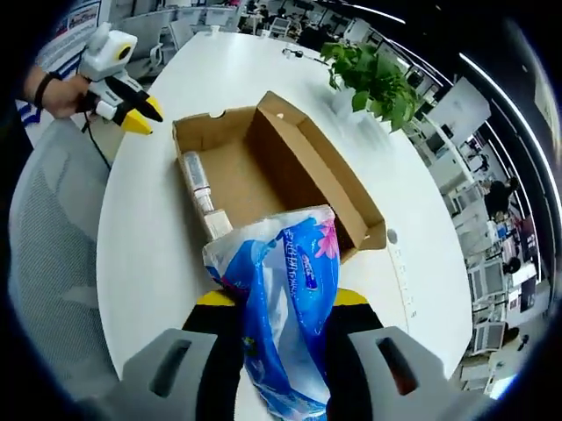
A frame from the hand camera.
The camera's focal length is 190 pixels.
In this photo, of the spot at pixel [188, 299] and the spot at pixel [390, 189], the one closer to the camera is the spot at pixel [188, 299].
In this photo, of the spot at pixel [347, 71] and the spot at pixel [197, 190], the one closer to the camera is the spot at pixel [197, 190].
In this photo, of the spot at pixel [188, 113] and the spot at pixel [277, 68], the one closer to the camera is the spot at pixel [188, 113].
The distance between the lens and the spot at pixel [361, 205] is 35.4 cm.
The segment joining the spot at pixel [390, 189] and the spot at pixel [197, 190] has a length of 49.2 cm.
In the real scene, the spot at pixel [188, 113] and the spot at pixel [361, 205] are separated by 44.3 cm, point to point.
